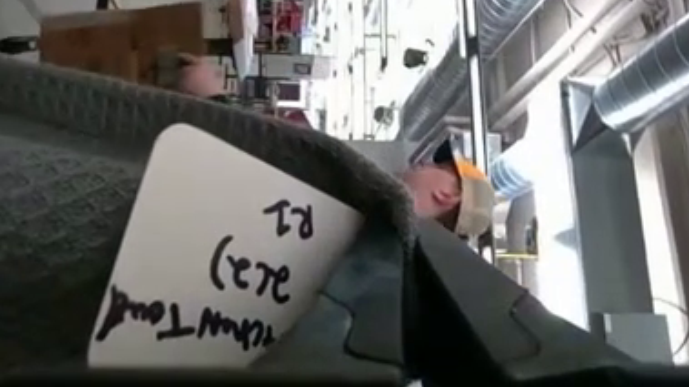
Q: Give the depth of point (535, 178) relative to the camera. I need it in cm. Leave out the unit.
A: 395.8
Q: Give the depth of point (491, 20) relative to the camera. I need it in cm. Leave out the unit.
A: 519.7
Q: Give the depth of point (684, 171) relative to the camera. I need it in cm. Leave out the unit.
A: 339.8
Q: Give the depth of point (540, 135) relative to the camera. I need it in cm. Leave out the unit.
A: 388.2
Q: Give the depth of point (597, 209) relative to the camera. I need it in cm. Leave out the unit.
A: 347.1
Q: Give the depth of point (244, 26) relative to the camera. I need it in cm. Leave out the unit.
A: 202.2
